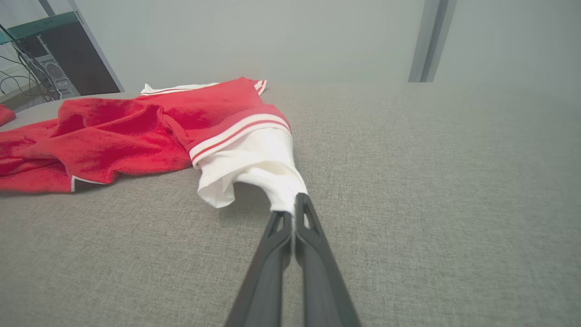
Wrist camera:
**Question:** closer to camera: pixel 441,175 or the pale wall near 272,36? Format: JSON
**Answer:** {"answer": "pixel 441,175"}

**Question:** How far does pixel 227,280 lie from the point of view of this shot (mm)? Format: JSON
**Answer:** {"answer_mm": 136}

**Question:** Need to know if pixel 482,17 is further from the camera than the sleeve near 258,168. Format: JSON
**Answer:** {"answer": true}

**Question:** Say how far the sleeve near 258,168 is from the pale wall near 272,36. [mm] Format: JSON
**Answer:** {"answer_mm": 620}

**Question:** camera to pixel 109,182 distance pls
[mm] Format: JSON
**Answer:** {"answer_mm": 203}

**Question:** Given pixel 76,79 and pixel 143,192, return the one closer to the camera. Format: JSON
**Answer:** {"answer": "pixel 143,192"}

